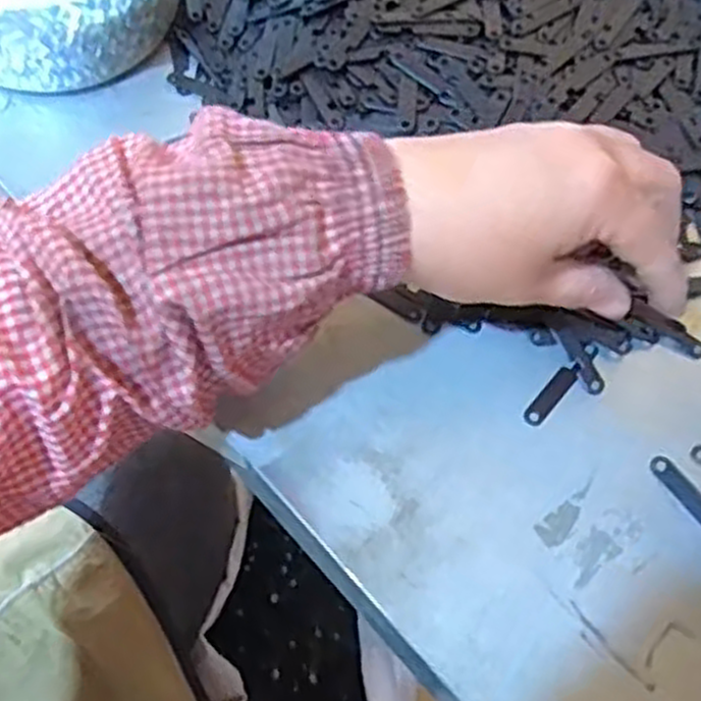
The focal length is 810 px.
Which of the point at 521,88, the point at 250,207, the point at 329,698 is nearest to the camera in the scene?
the point at 250,207

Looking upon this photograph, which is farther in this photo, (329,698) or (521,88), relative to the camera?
(329,698)

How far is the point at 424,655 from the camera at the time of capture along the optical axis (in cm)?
32.4

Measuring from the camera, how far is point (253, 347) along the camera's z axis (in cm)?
29.9

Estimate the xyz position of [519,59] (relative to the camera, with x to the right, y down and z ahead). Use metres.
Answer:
(0.083, -0.147, 0.439)

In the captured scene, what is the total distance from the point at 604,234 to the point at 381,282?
0.084 metres

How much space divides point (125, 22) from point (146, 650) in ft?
1.196

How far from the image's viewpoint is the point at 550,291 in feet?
1.104

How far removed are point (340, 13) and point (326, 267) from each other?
23.1 centimetres

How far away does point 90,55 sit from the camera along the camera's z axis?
430 millimetres

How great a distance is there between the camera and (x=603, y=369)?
0.391m

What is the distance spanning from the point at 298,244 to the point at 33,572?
31.6cm

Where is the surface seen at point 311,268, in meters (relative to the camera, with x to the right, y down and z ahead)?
(-0.015, -0.028, 0.283)

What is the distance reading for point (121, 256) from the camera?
0.909 feet

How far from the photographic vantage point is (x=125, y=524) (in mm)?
522

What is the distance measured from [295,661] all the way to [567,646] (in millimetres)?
397

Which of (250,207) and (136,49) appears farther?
(136,49)

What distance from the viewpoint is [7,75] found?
1.416ft

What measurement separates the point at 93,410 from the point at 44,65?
0.776 feet

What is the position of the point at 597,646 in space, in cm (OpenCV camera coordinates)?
(9.6, 11.8, 33.1)

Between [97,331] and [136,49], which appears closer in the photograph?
[97,331]

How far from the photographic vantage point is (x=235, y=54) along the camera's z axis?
0.458 metres

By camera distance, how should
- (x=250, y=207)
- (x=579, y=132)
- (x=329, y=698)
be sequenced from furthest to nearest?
(x=329, y=698) > (x=579, y=132) > (x=250, y=207)
